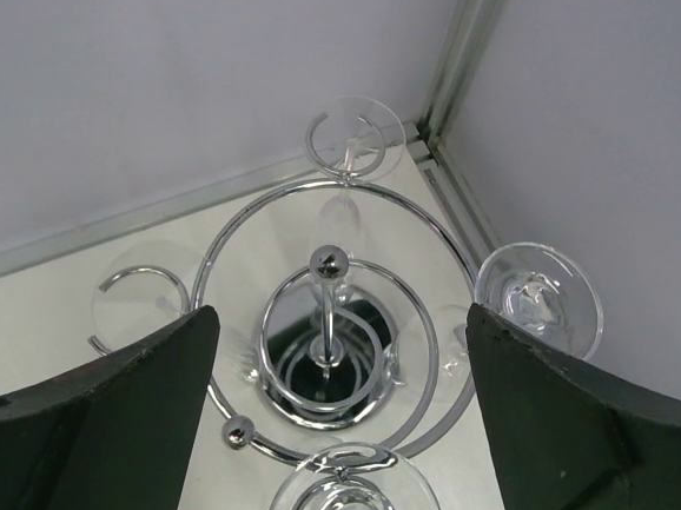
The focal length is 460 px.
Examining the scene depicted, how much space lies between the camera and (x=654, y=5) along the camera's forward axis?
0.932ft

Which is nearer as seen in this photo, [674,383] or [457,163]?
[674,383]

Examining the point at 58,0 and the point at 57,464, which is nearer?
the point at 57,464

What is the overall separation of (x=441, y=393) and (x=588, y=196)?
22.5 centimetres

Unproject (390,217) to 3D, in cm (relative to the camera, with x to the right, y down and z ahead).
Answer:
(5.5, -4.1, 50.8)

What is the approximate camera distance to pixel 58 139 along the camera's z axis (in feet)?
1.266

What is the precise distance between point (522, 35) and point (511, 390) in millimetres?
389

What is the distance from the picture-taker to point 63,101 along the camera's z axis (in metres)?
0.356

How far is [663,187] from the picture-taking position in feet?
1.060

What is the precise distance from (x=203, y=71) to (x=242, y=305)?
0.218m

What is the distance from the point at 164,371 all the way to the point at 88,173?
39.6 centimetres

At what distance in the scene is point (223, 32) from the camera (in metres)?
0.358

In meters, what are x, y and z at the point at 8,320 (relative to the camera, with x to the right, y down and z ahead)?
(-0.316, 0.063, 0.444)

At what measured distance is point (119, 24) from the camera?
31.9cm

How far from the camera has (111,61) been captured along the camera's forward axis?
342 millimetres

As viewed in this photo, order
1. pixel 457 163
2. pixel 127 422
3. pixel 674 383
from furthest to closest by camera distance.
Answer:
pixel 457 163, pixel 674 383, pixel 127 422

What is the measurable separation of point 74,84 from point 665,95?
0.418m

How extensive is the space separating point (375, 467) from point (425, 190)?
1.240ft

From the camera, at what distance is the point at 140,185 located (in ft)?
1.579

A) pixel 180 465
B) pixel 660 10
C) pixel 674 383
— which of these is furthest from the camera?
pixel 674 383

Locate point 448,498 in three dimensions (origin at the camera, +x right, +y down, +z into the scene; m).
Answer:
(0.097, 0.218, 0.408)

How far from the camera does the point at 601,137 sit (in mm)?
360

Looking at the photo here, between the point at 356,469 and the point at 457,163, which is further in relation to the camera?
the point at 457,163
